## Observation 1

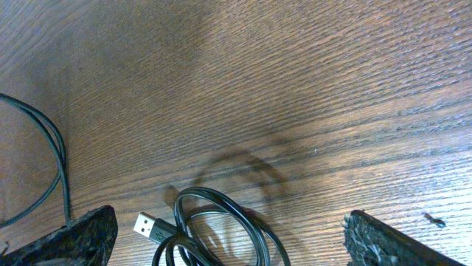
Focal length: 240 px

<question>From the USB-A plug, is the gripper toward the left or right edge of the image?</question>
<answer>Right</answer>
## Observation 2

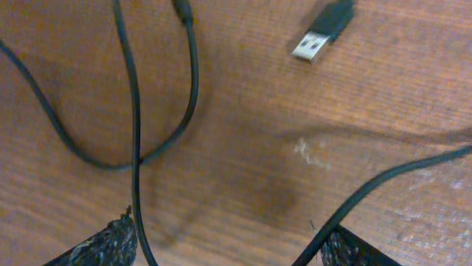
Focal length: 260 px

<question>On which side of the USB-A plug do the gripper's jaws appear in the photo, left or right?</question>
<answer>Left</answer>
